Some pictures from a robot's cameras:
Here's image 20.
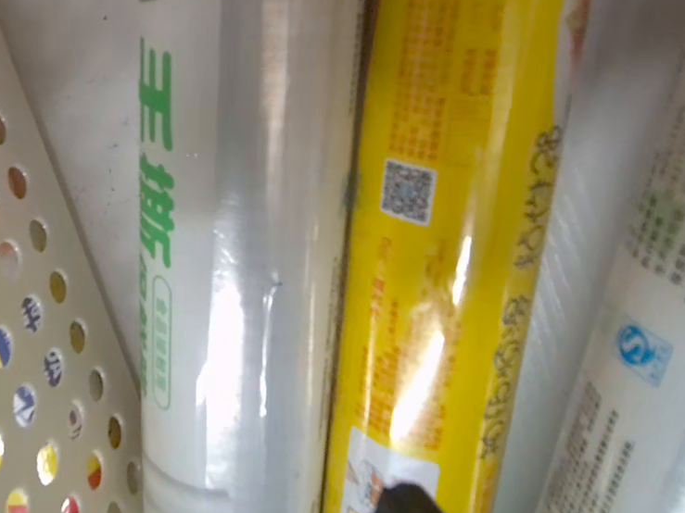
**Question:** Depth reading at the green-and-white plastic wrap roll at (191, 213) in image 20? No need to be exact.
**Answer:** 13 centimetres

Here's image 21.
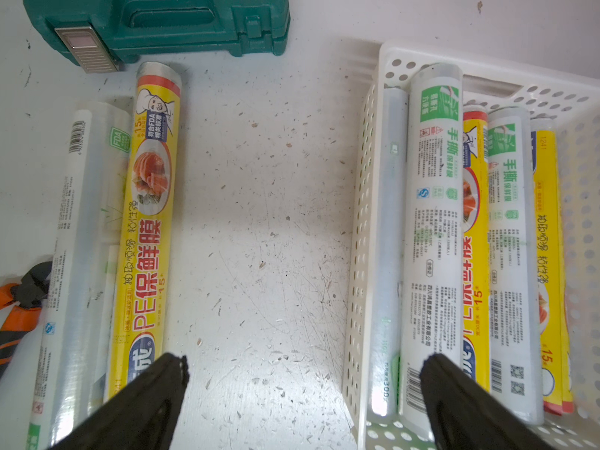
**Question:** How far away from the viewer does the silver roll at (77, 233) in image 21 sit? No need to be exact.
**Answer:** 21 centimetres

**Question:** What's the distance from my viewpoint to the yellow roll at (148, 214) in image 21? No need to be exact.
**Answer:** 23 centimetres

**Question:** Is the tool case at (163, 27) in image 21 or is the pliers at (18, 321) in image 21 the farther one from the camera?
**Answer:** The tool case

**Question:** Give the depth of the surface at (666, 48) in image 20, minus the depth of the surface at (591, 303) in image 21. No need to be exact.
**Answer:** -9 centimetres

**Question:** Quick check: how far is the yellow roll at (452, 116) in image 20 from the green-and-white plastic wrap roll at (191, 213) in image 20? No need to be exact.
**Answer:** 5 centimetres

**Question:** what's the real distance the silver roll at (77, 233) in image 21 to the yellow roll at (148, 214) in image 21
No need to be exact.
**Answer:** 5 centimetres

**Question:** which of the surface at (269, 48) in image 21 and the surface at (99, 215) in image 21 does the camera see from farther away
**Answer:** The surface at (269, 48) in image 21

